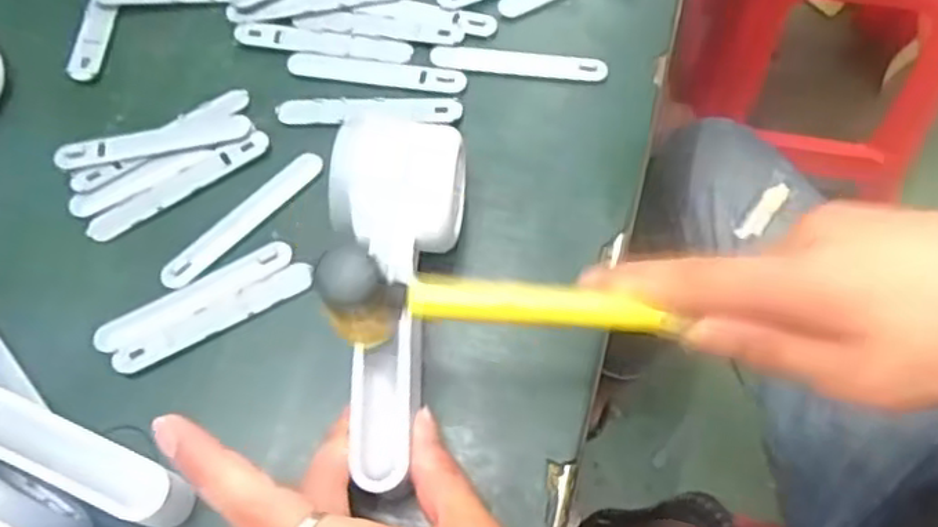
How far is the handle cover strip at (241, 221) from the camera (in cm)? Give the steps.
Opposite edges: (164, 286), (320, 156)
Actual size ≈ 10.0 cm
Apparent size = √((320 − 164)² + (286 − 156)²) = 203 px
Focal length ≈ 820 px
Depth = focal length × actual size ÷ apparent size = 820 × 10.0 ÷ 203 = 40.4 cm
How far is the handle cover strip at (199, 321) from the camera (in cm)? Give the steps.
Opposite edges: (111, 366), (307, 273)
Actual size ≈ 10.0 cm
Apparent size = √((307 − 111)² + (366 − 273)²) = 217 px
Depth = focal length × actual size ÷ apparent size = 820 × 10.0 ÷ 217 = 37.8 cm
